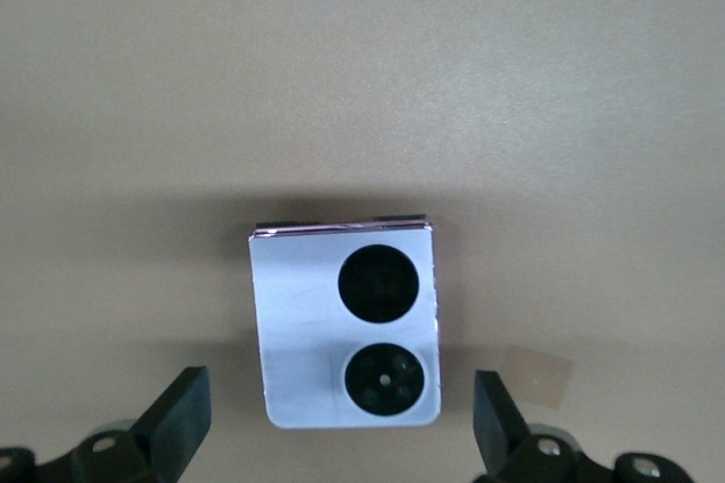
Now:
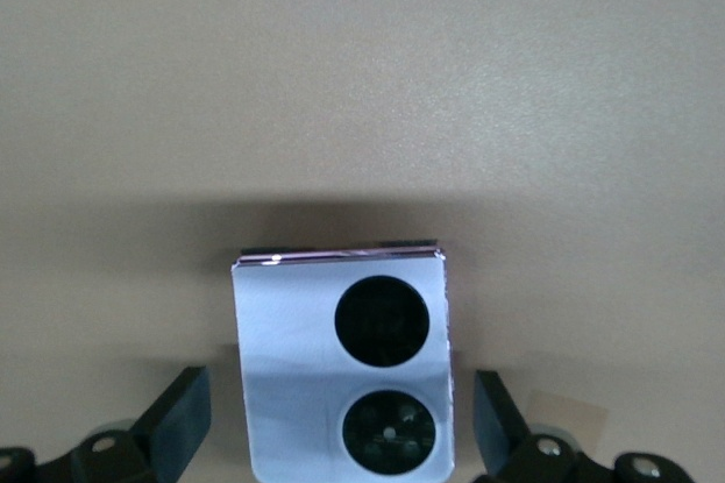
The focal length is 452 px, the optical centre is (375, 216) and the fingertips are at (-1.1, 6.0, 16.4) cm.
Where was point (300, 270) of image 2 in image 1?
[308, 240]
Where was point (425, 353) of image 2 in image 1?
[415, 311]
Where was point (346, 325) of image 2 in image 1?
[348, 287]
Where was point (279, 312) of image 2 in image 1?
[290, 276]
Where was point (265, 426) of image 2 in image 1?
[278, 375]
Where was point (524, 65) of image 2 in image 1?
[501, 63]
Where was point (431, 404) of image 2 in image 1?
[420, 355]
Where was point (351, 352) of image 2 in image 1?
[352, 310]
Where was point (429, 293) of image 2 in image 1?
[419, 260]
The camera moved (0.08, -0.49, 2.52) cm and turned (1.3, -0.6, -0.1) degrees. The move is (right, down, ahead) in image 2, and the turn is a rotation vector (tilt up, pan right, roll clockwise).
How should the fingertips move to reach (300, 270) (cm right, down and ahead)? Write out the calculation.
Same point in image 1: (308, 240)
Lens distortion: small
With the camera's turn undone = (308, 240) rotated by (-1.3, 0.6, 0.1) degrees = (313, 250)
Disparity in y = 250 - 270 = -20 px
Pixels from centre = 250 - 216 = 34 px
Depth = (focal length · move down - pixels from centre · move ahead) / disparity = (452 · (-0.49) - 34 · 2.52) / (-20) = (-221.48 - 85.68) / (-20) = -307.16 / (-20) = 15.4 cm
Right of the camera = (x - centre x) · depth / focal length = (300 - 375) · 15.4 / 452 = -2.6 cm
Down from the camera = (y - centre y) · depth / focal length = (270 - 216) · 15.4 / 452 = 1.8 cm
From the fingertips = (right, down, depth) - fingertips = (-2.6, 1.8, 15.4) - (-1.1, 6.0, 16.4) = (-1.5, -4.2, -1.0) cm
Between the fingers? no
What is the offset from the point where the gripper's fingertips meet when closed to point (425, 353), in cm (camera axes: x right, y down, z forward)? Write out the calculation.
Same point in image 1: (415, 311)
Lens distortion: small
With the camera's turn undone = (415, 311) rotated by (-1.3, 0.6, 0.1) degrees = (420, 322)
Disparity in y = 322 - 353 = -31 px
Pixels from centre = 322 - 216 = 106 px
Depth = (focal length · move down - pixels from centre · move ahead) / disparity = (452 · (-0.49) - 106 · 2.52) / (-31) = (-221.48 - 267.12) / (-31) = -488.6 / (-31) = 15.8 cm
Right of the camera = (x - centre x) · depth / focal length = (425 - 375) · 15.8 / 452 = 1.7 cm
Down from the camera = (y - centre y) · depth / focal length = (353 - 216) · 15.8 / 452 = 4.8 cm
From the fingertips = (right, down, depth) - fingertips = (1.7, 4.8, 15.8) - (-1.1, 6.0, 16.4) = (2.8, -1.2, -0.6) cm
Between the fingers? maybe
